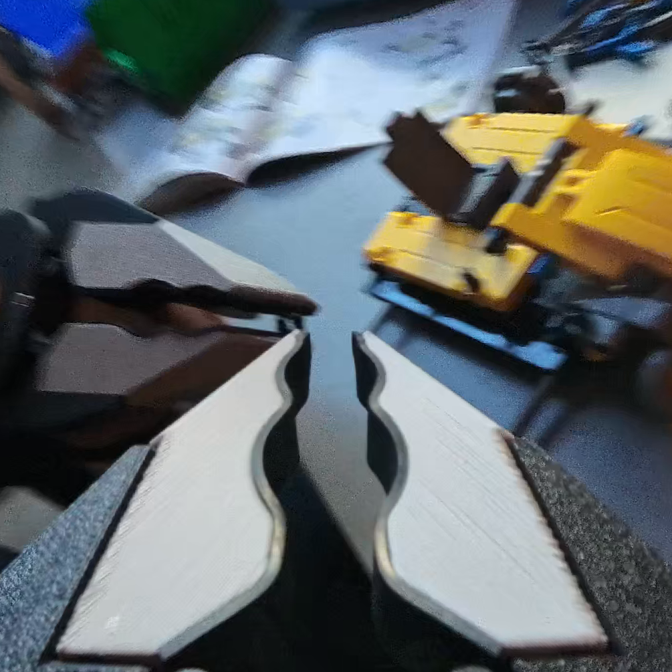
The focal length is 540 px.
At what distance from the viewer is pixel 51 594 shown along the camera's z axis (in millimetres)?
66

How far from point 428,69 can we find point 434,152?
17.2 centimetres

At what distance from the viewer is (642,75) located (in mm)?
246

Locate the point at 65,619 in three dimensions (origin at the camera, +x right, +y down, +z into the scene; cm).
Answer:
(-3.3, 3.5, 6.3)

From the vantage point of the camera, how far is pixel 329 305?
0.273 meters

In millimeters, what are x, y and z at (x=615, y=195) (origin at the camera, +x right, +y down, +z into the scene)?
(76, -37, 151)

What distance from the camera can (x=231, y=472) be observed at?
0.286 ft

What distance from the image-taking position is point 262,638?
0.068m

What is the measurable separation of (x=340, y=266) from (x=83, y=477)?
279 mm

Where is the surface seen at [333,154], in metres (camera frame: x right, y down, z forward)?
(-0.001, -0.112, 0.357)

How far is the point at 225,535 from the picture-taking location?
0.246 feet

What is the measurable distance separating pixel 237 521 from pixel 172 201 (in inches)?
16.63

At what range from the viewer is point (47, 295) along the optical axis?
206 millimetres

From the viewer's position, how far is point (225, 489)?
0.273 feet

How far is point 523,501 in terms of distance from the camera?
0.082m
